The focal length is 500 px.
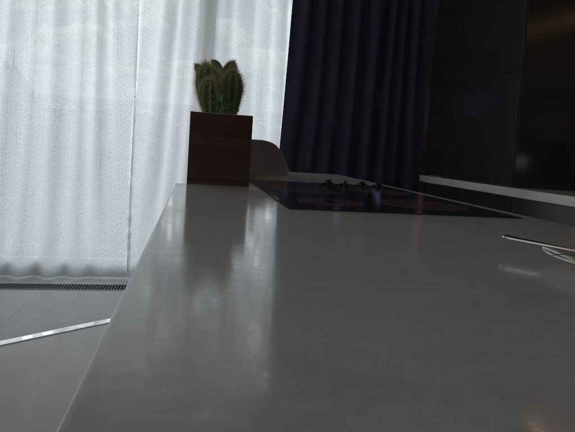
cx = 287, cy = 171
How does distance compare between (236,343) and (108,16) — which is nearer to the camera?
(236,343)

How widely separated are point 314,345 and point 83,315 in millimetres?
2440

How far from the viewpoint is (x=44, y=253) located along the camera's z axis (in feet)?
9.83

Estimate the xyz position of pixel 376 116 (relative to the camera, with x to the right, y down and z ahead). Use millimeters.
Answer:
(598, -372, 3332)

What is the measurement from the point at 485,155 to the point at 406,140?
78 cm

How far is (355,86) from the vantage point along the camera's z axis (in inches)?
126

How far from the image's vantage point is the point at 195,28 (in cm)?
313

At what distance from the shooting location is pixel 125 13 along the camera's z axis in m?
3.02

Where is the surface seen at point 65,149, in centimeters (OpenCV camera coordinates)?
(-134, -13, 300)

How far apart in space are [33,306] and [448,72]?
2667mm

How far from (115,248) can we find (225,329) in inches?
117

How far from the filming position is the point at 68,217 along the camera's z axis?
120 inches

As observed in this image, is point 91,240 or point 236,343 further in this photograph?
point 91,240

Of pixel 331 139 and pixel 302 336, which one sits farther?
pixel 331 139

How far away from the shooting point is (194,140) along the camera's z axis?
1.40 m

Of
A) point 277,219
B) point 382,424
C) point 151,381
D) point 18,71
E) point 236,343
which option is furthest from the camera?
point 18,71

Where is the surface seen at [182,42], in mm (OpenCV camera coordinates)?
(-650, -801, 3080)

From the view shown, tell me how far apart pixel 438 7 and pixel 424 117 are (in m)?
0.72

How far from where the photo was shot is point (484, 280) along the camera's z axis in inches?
19.0

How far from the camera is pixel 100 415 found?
0.68 feet

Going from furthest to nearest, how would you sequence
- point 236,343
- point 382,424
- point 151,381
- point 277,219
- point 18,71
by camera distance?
point 18,71 > point 277,219 > point 236,343 > point 151,381 > point 382,424

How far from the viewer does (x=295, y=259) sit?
52 cm

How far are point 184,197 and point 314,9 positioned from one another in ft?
8.02
